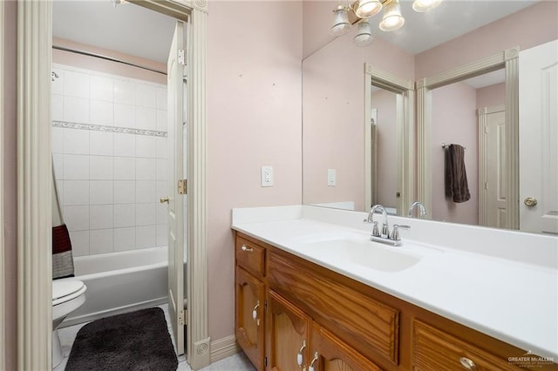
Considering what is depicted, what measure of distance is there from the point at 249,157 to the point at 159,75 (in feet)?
6.58

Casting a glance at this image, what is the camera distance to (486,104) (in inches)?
36.9

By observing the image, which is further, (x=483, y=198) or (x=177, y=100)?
(x=177, y=100)

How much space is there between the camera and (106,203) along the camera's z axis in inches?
100

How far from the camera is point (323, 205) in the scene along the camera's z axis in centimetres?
167

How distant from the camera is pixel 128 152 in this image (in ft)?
8.69

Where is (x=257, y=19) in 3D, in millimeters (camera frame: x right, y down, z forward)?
(-137, -1065, 1603)

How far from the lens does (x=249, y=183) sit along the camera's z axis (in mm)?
1568

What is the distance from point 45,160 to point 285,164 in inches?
48.1

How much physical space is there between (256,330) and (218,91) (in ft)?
4.35

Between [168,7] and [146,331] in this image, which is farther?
[146,331]

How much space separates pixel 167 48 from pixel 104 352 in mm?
2621

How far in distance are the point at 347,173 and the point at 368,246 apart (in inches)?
22.9

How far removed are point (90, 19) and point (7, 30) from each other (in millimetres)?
1467

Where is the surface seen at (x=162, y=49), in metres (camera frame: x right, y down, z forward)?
(-1.18, -1.38, 2.53)

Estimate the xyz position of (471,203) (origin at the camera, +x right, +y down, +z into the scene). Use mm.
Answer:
(750, 70, 975)

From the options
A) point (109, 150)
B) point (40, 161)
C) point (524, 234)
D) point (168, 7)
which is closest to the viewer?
point (524, 234)

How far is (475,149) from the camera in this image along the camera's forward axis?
3.21ft

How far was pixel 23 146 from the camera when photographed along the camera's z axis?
0.97 m

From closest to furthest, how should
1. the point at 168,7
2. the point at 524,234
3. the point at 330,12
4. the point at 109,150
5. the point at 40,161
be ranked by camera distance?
1. the point at 524,234
2. the point at 40,161
3. the point at 168,7
4. the point at 330,12
5. the point at 109,150

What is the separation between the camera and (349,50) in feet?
4.98

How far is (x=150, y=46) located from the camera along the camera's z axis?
2475 mm

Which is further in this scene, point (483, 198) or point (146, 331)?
point (146, 331)
